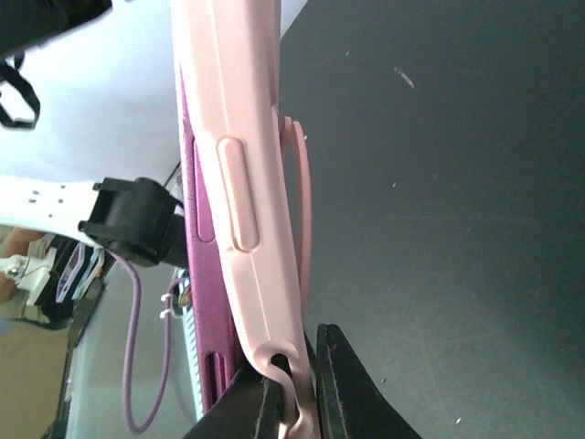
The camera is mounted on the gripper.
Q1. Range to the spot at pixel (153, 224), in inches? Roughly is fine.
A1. Around 15 in.

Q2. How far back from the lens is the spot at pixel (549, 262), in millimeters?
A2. Around 197 mm.

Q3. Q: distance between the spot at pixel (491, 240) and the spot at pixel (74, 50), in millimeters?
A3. Around 636 mm.

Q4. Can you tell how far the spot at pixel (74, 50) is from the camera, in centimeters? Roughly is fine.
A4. Around 56 cm.

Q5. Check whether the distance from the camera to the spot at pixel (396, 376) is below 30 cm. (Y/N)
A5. Y.

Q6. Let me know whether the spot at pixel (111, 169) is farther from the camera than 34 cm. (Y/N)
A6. Y.

